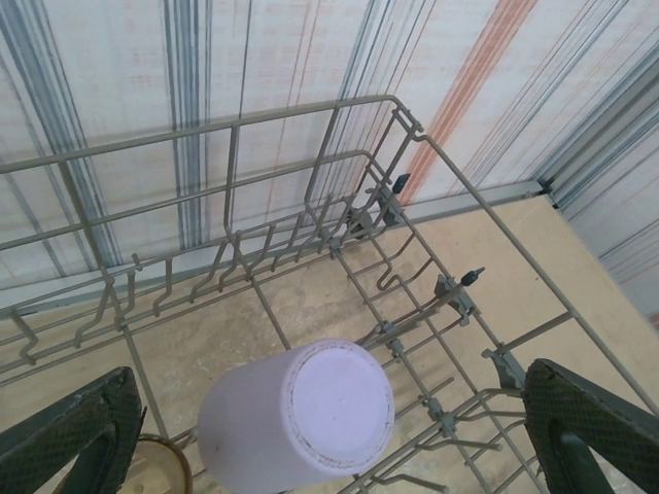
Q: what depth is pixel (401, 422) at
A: 36.0 cm
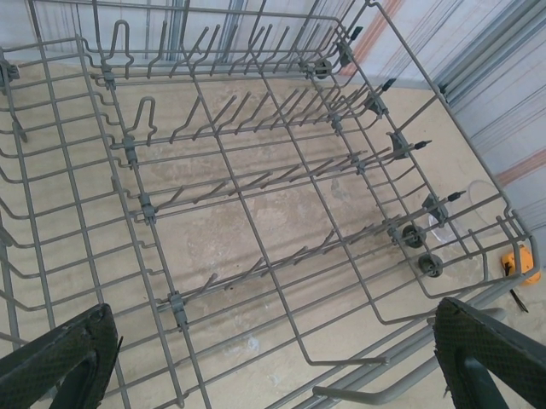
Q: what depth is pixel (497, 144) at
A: 71.9 cm
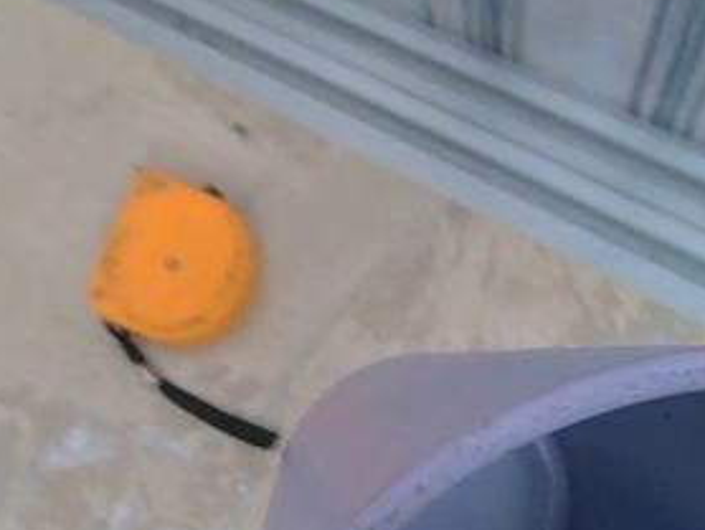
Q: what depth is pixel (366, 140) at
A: 39.8 cm
